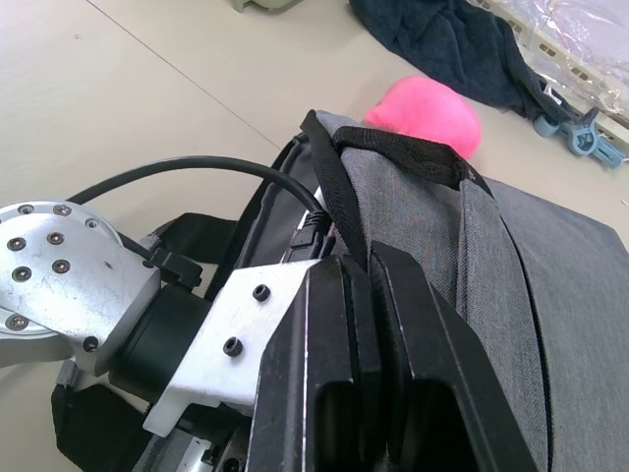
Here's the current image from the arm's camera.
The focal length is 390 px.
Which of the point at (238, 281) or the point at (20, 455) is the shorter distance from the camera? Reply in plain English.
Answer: the point at (238, 281)
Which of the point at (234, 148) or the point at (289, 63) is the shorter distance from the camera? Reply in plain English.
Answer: the point at (234, 148)
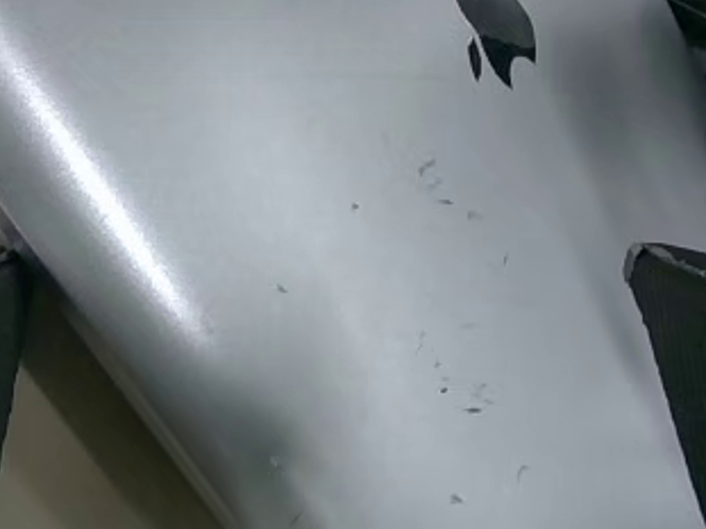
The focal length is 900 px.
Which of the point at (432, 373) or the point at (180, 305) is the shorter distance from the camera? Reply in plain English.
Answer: the point at (180, 305)
